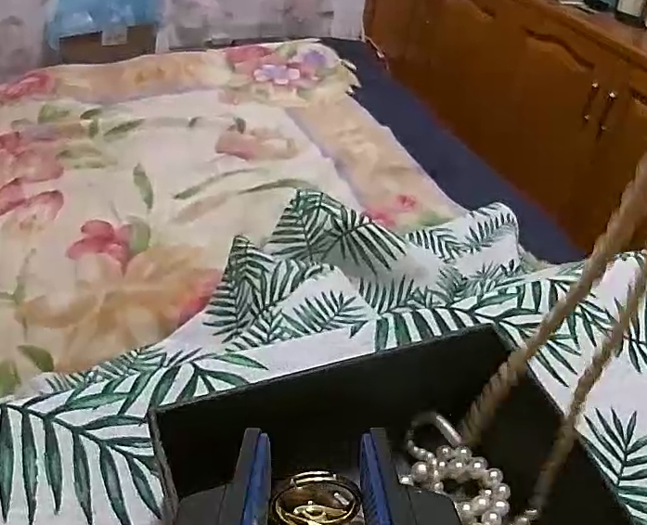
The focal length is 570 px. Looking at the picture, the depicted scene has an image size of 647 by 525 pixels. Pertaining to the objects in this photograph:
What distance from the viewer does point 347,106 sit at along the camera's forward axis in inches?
45.48

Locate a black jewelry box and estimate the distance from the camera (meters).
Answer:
[337,405], 0.189 meters

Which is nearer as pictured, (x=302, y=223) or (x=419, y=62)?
(x=302, y=223)

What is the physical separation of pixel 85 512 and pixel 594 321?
0.913ft

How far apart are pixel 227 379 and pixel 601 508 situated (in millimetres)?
158

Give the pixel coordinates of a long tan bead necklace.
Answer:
(586,285)

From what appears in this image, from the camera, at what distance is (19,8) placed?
1.531 metres

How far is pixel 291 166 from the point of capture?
938 mm

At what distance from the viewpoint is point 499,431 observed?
204mm

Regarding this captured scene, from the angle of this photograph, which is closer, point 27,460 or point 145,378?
point 27,460

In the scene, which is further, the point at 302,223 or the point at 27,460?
the point at 302,223

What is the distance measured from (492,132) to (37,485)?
1.661 meters

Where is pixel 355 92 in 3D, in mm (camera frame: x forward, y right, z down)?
(1215, 71, -374)

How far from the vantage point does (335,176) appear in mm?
926

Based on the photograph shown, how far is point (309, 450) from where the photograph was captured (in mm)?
195

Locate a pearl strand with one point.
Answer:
(465,491)

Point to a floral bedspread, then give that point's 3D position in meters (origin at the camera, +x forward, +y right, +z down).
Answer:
(20, 211), at (0.764, -0.448, -0.082)

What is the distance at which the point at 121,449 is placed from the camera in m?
0.207

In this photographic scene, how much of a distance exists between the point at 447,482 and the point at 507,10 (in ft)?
5.156

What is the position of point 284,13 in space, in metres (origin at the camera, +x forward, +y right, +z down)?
(1.922, -0.137, -0.901)

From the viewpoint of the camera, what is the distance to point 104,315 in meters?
0.612
